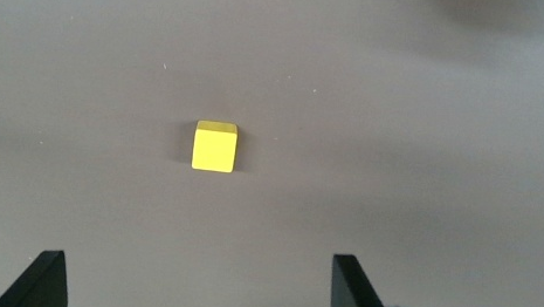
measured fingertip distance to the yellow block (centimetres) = 37.2
